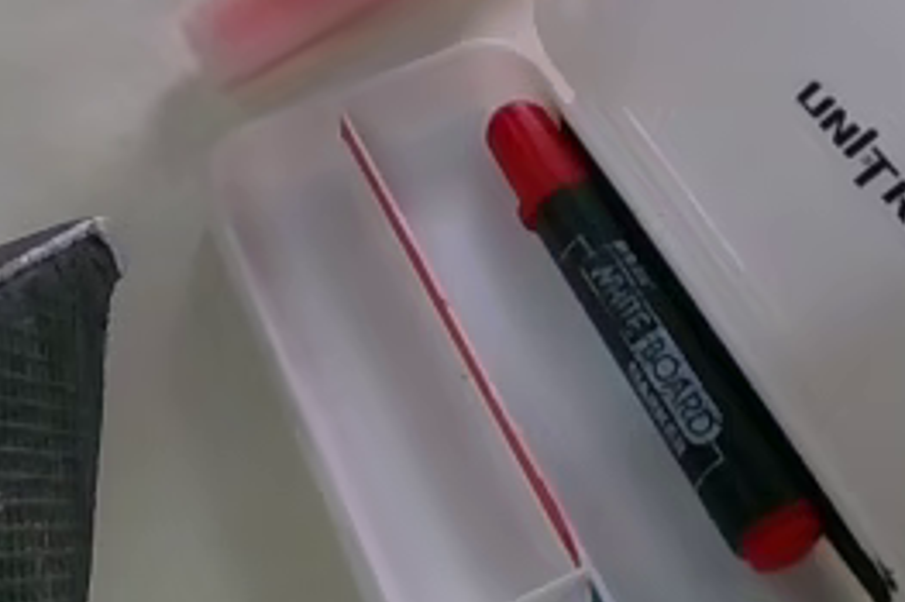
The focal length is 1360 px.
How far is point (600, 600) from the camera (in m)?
0.259
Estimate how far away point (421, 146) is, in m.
0.334
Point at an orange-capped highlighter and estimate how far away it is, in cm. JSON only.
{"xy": [259, 22], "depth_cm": 36.4}
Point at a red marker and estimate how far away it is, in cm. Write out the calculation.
Pixel: (710, 417)
Endpoints: (636, 397), (715, 341)
Span in the image = sqrt((715 - 636)^2 + (397 - 341)^2) = 97 px
Actual span ≈ 2.0 cm
Depth = focal length * actual span / span in the image = 1360 * 2.0 / 97 = 28.0 cm
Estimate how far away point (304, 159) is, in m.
0.334
